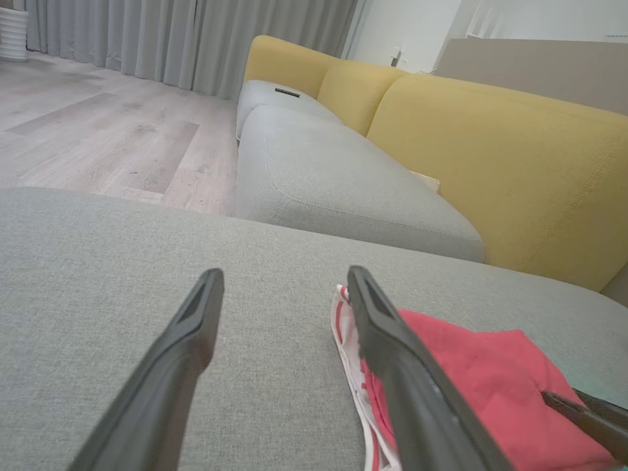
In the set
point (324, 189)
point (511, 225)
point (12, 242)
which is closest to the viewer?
point (12, 242)

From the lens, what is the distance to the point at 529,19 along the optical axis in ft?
5.315

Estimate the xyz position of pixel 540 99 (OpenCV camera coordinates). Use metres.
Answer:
(0.589, -0.356, 0.882)

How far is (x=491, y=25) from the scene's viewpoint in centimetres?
172.1

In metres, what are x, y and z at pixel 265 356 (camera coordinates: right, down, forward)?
(-0.034, 0.087, 0.223)

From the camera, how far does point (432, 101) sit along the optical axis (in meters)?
1.232

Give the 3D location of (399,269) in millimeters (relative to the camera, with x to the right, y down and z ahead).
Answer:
(107, 44, 414)

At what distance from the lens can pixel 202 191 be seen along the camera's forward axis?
1302mm

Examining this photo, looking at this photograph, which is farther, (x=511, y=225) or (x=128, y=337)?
(x=511, y=225)

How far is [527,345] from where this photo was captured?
30.2cm

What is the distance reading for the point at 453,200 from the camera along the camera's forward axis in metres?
0.997

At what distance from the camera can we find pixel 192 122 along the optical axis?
7.332 ft

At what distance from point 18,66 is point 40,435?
326.5cm

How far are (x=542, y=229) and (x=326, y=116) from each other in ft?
3.984

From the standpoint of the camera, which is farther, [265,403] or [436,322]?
[436,322]

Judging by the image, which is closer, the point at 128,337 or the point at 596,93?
the point at 128,337

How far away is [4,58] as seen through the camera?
2236mm

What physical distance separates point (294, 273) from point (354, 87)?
1.889 metres

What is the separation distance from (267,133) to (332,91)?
1522mm

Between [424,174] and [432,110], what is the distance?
249mm

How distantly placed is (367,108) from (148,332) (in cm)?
171.4

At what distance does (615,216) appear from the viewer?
70.9 centimetres

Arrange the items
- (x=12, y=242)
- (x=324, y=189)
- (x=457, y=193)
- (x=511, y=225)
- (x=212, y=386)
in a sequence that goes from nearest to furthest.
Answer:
(x=212, y=386) < (x=12, y=242) < (x=324, y=189) < (x=511, y=225) < (x=457, y=193)
